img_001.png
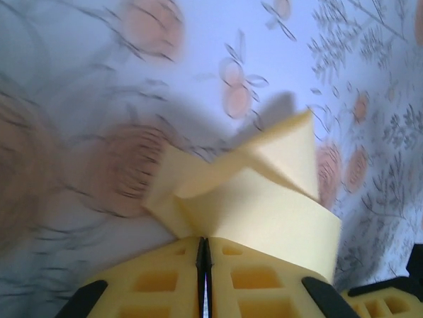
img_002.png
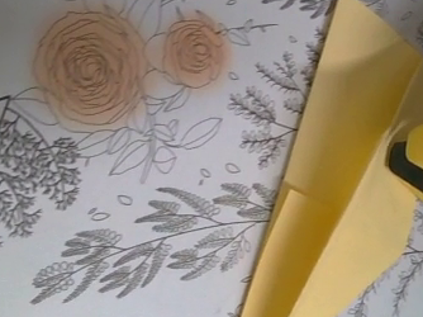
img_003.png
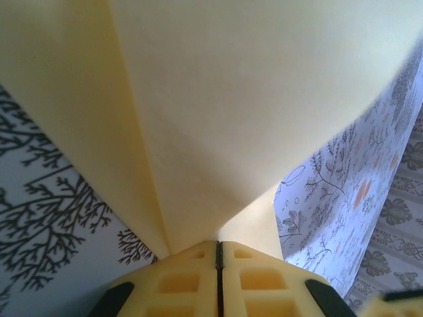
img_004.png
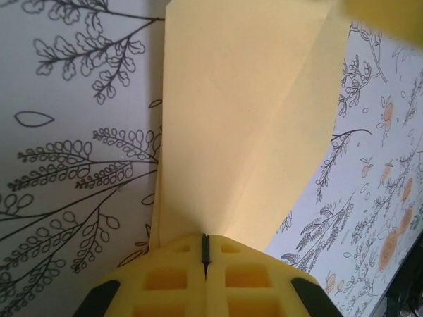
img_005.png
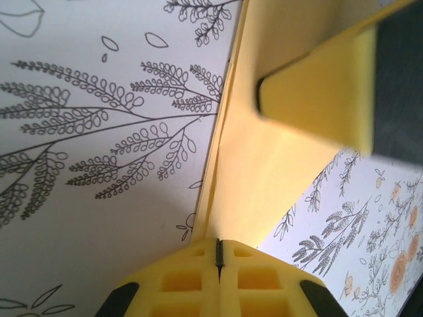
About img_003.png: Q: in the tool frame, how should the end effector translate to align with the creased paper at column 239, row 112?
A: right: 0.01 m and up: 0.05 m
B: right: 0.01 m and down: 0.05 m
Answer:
A
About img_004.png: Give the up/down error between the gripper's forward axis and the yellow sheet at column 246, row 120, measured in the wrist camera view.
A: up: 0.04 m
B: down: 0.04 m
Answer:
A
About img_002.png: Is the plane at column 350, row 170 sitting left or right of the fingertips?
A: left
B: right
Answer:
B
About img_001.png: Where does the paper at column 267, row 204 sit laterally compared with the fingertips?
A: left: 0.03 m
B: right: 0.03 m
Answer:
B
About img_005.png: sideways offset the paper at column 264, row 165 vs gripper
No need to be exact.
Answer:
Right: 0.02 m
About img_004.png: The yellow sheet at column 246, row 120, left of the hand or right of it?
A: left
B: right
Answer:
B
